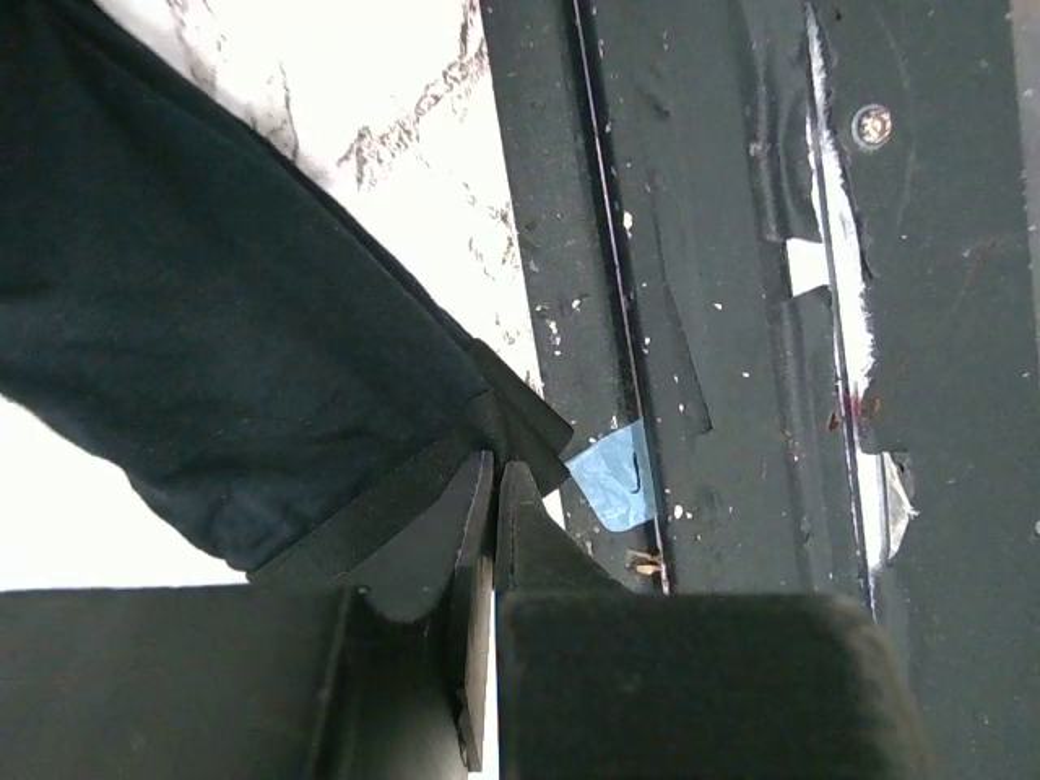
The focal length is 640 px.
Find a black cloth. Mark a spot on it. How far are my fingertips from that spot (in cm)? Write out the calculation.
Where the fingertips would meet: pixel (497, 478), depth ≈ 14.9 cm
Black cloth: pixel (207, 325), depth ≈ 16.9 cm
Ahead = object depth - fingertip depth = 16.9 - 14.9 = 2.0 cm
Right of the fingertips ≈ -7.8 cm
Down from the fingertips ≈ -3.8 cm
Total distance = √(ahead² + right² + down²) = √(2.0² + (-7.8)² + (-3.8)²) = 8.9 cm
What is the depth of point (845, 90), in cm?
17.9
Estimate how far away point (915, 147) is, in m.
0.183
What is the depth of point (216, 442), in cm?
17.5
